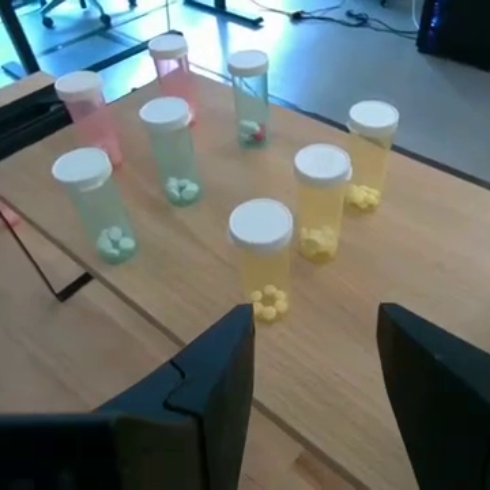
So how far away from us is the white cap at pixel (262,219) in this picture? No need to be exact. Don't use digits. Eighteen centimetres
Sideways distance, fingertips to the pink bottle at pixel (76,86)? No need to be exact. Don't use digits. Left by thirteen centimetres
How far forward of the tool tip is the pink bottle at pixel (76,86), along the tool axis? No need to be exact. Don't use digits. Eighteen centimetres
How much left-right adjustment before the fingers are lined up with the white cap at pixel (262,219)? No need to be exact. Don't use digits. Left by two centimetres
